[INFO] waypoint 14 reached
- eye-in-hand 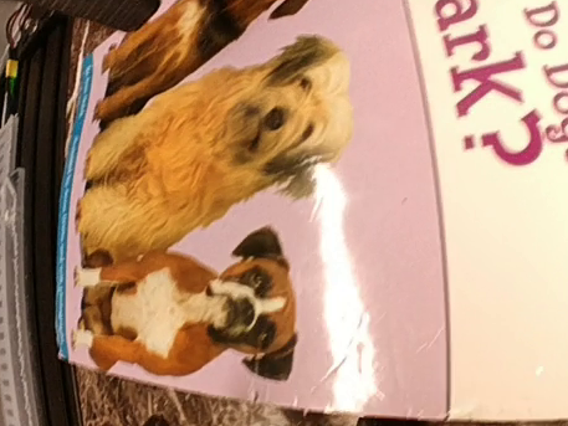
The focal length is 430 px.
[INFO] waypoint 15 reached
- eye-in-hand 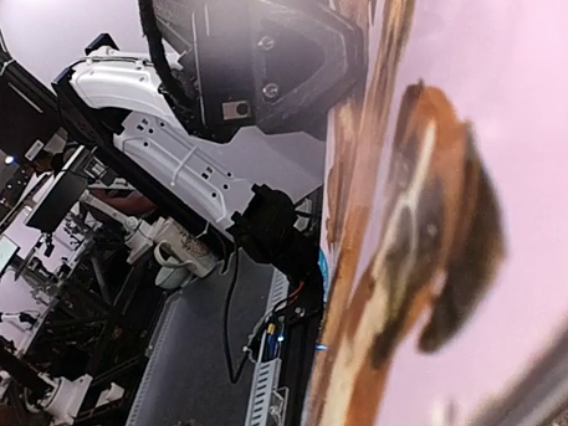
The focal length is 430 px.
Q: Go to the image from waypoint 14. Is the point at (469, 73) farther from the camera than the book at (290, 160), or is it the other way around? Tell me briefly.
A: The book at (290, 160) is more distant.
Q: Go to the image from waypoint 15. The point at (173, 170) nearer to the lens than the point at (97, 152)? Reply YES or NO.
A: YES
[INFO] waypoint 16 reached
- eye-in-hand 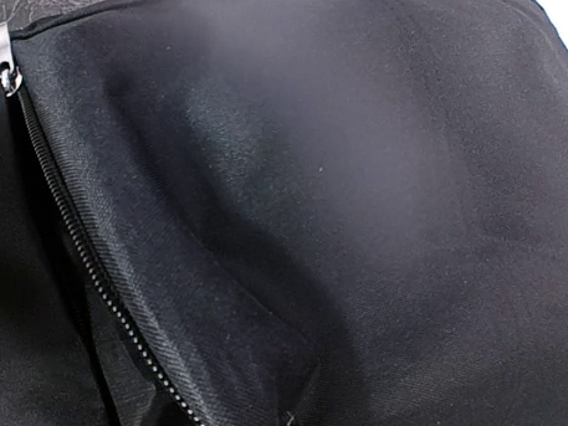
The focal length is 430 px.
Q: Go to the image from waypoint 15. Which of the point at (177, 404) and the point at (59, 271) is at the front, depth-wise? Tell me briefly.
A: The point at (177, 404) is closest.
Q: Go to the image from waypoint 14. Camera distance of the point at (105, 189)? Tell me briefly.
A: About 15.9 centimetres from the camera.
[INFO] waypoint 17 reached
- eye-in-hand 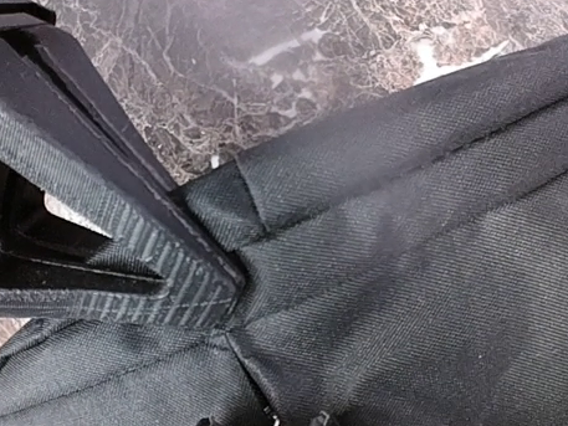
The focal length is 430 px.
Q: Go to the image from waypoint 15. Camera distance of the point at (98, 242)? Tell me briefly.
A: It's 356.9 centimetres away.
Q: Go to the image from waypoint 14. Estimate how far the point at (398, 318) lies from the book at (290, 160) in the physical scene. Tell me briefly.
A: My estimate is 4.8 centimetres.
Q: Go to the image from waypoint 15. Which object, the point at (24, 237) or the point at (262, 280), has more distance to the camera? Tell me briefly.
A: The farther one is the point at (24, 237).
